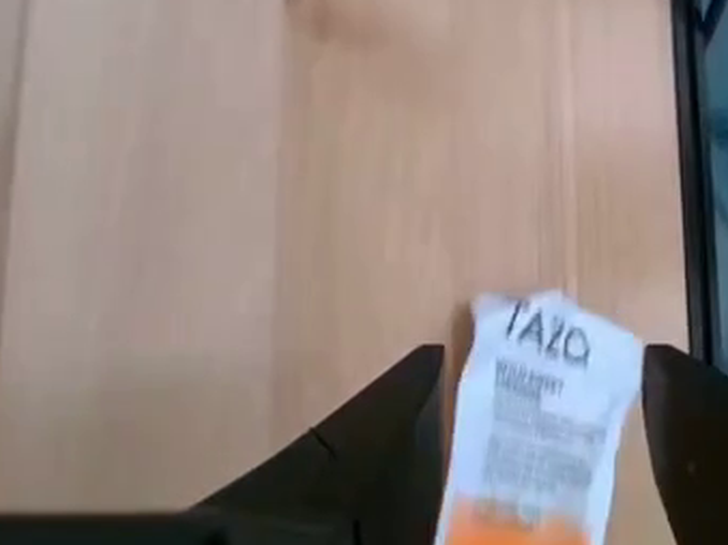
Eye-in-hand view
how far away is the sachet at (x=527, y=458) from the point at (x=484, y=207)
A: 7.4 inches
B: 4.3 inches
C: 12.8 inches
D: 2.5 inches

D

How far does the sachet at (x=527, y=458) lie from the point of view of this shot?
A: 6.6 inches
B: 3.6 inches
C: 1.9 inches
D: 12.3 inches

A

Report the depth value at the point at (x=484, y=207).
A: 6.9 inches
B: 15.3 inches
C: 10.3 inches
D: 22.7 inches

A

What depth would a depth sensor at the camera report for the point at (x=542, y=174)?
A: 7.5 inches
B: 1.5 inches
C: 2.5 inches
D: 4.3 inches

A

